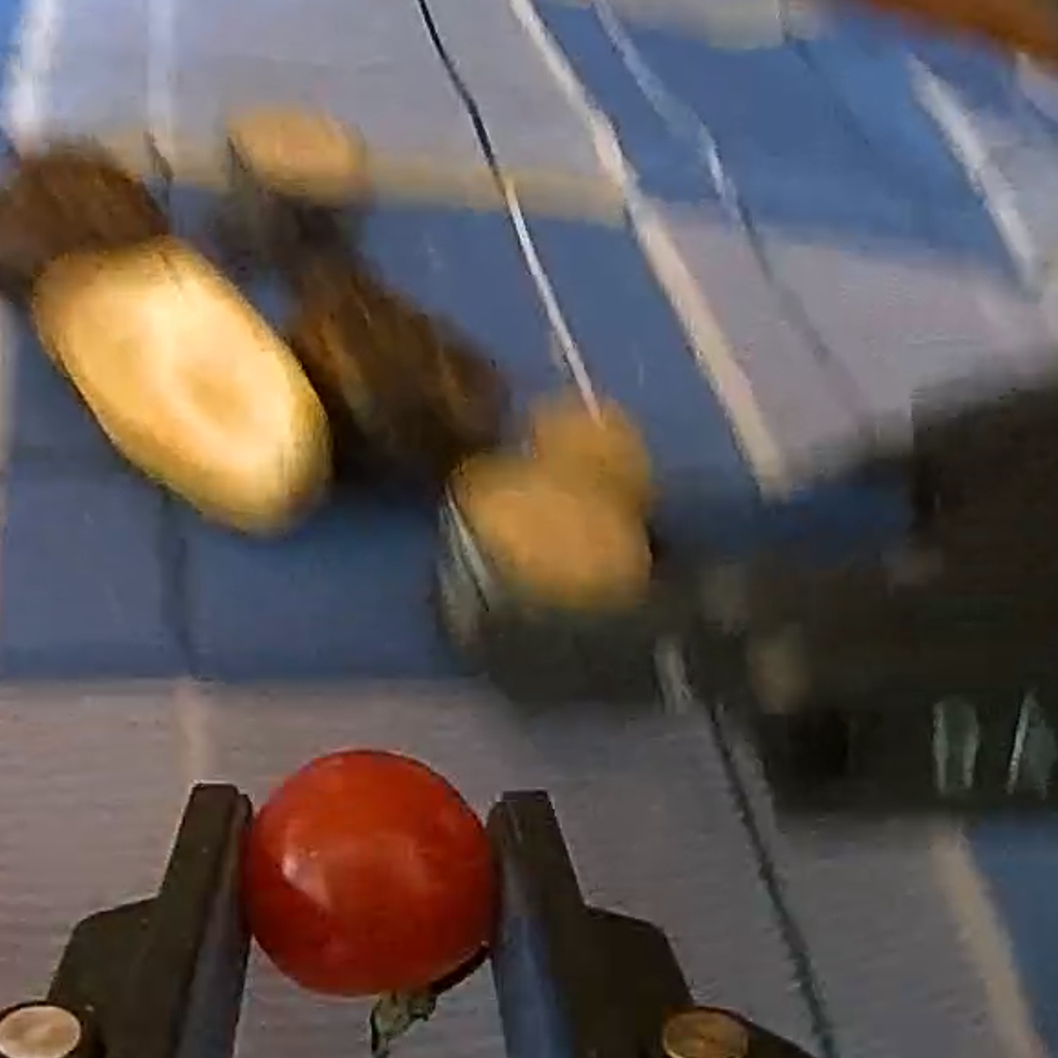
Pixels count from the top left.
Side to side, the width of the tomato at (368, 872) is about 27 millimetres.
